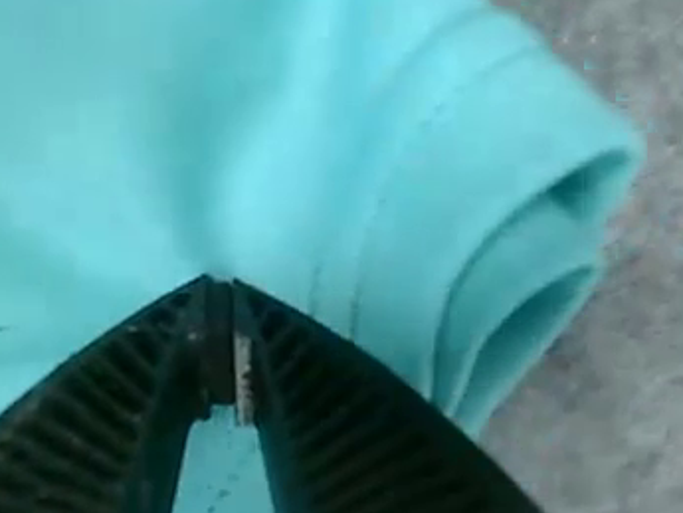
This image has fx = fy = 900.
Pixel (x=389, y=28) lies at roughly 12 centimetres from the camera.
Relative to the camera, the rolled sleeve hem at pixel (x=537, y=258) sits at a depth of 13 centimetres.
The distance between the camera and pixel (x=440, y=16) comes out to 12 centimetres.
In this image, the depth of pixel (x=74, y=399) is roughly 10 centimetres.
